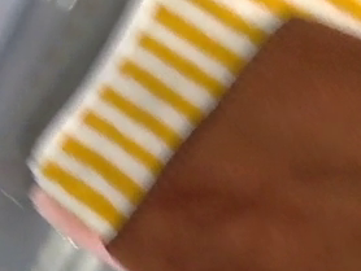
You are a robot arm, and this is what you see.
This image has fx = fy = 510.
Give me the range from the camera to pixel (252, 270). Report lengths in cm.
Maybe 22.4 cm.
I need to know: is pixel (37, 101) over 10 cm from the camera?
yes
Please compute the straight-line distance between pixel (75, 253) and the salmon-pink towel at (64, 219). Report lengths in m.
About 0.058 m, straight-line.
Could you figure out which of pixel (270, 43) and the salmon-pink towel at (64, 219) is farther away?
The salmon-pink towel at (64, 219), by depth.
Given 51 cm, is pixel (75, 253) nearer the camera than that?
yes
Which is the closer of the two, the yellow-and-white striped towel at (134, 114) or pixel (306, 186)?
Pixel (306, 186).
